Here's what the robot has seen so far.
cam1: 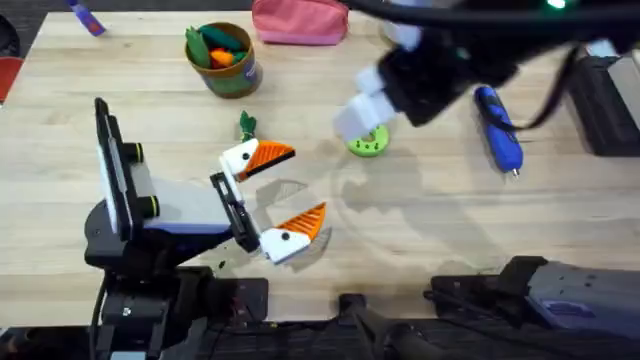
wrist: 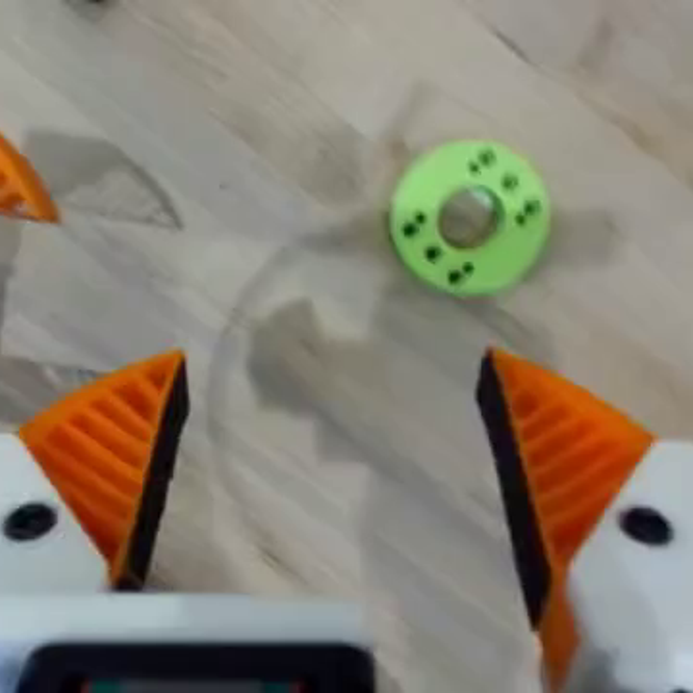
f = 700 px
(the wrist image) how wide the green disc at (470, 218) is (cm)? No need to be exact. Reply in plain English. Side to side, the width of the green disc at (470, 218) is about 9 cm.
